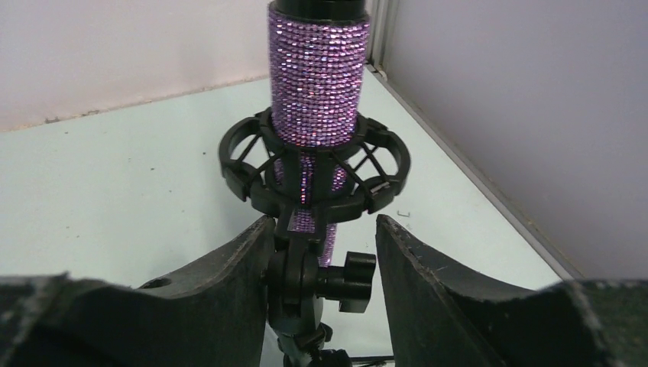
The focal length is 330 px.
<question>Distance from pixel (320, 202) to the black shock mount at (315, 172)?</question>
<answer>0.015 m</answer>
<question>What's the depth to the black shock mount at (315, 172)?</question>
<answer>0.148 m</answer>
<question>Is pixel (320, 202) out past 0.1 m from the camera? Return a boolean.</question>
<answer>True</answer>
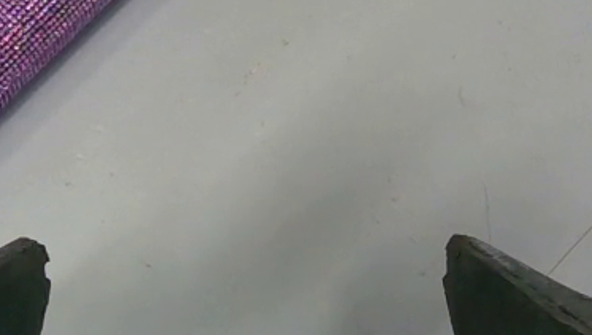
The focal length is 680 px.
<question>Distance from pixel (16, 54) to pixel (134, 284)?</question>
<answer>0.091 m</answer>
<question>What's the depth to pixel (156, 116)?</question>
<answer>0.256 m</answer>
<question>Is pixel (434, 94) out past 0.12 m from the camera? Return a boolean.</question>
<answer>True</answer>
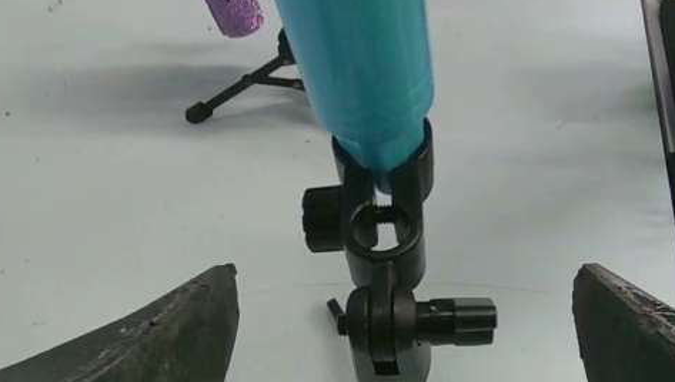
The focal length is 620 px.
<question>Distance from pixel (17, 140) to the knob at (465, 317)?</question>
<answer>0.524 m</answer>
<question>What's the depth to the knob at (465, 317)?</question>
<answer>0.150 m</answer>
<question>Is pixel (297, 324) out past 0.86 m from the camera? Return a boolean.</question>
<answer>False</answer>
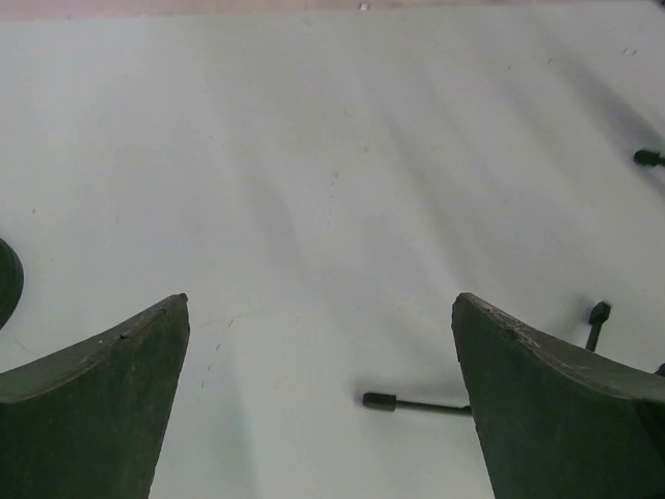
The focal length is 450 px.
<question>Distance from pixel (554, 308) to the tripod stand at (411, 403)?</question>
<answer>0.152 m</answer>
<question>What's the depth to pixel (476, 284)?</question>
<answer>0.360 m</answer>
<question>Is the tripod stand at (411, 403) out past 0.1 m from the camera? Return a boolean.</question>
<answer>True</answer>
